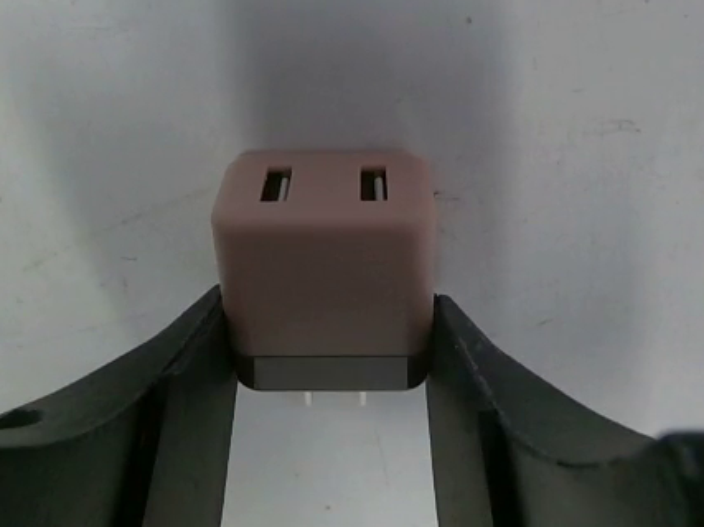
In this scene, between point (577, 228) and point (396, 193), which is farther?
point (577, 228)

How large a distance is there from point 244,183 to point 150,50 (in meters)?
0.029

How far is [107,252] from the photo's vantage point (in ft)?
0.478

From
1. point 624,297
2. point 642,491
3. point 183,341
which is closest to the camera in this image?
point 642,491

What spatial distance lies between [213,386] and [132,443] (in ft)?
0.125

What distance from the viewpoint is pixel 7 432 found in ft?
0.228

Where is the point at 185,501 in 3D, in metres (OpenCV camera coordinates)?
(-0.024, 0.035, 0.096)

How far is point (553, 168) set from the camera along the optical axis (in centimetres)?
13.3

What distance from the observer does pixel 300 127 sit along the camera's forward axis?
0.126 m

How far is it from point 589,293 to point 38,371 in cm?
14.3

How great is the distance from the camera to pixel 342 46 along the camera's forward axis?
0.115m

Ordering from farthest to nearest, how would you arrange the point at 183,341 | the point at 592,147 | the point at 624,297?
the point at 624,297
the point at 592,147
the point at 183,341

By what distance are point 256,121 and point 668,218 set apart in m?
0.093

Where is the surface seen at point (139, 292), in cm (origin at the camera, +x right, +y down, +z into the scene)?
(-5.0, 0.7, 15.4)

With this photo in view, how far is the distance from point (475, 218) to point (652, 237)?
42 mm

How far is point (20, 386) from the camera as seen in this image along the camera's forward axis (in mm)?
175

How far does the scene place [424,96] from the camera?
122mm

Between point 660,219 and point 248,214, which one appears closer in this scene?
point 248,214

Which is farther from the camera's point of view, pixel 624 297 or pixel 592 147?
pixel 624 297

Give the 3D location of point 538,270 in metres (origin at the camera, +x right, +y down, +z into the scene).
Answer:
(0.044, 0.002, 0.152)

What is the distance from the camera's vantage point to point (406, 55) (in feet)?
0.382

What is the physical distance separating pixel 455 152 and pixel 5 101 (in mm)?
88

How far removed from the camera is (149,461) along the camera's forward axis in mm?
78
